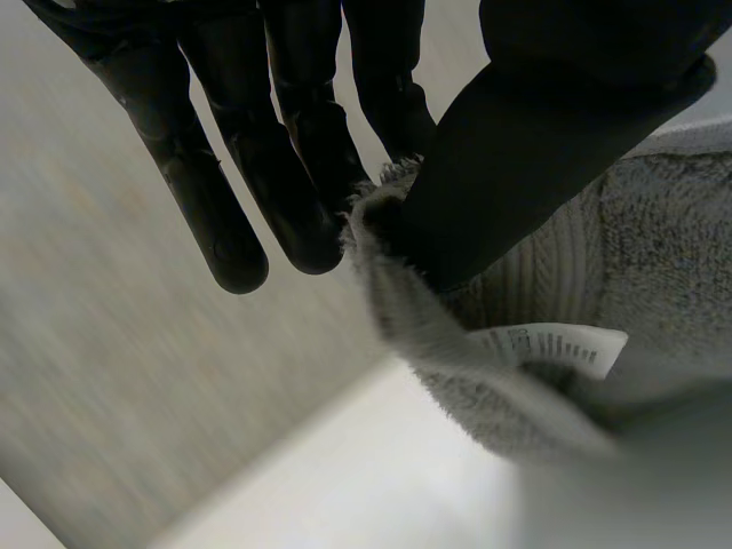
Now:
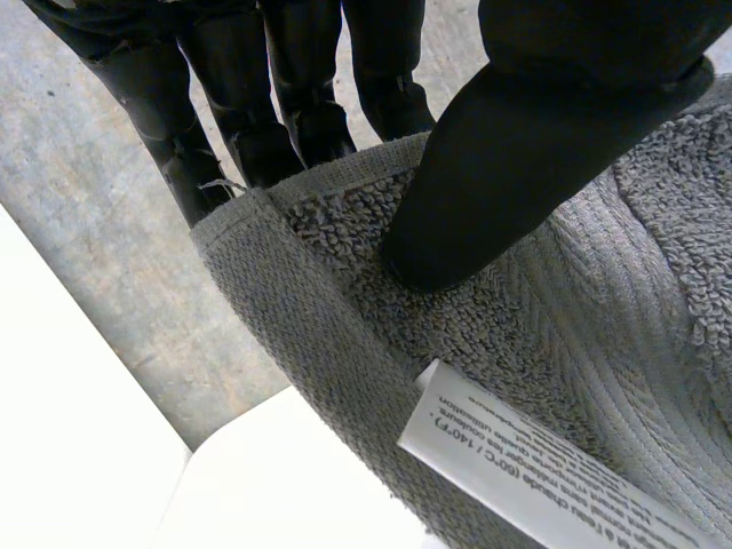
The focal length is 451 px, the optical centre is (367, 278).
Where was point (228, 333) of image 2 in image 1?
[143, 452]
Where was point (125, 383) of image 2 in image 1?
[26, 526]
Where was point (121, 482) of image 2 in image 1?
out of view
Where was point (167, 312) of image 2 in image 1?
[76, 440]
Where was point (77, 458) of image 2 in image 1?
out of view
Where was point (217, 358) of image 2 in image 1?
[132, 480]
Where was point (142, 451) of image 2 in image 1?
out of view
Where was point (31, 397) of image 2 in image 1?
out of view
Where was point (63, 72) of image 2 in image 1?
out of view
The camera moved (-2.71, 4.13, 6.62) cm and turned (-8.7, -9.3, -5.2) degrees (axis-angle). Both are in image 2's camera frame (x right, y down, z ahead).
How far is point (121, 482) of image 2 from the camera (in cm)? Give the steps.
Match in image 1: out of view, so can't triangulate
Depth by eye ≈ 46.9 cm
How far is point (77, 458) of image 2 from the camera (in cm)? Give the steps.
Match in image 1: out of view, so can't triangulate
Depth by eye ≈ 43.7 cm
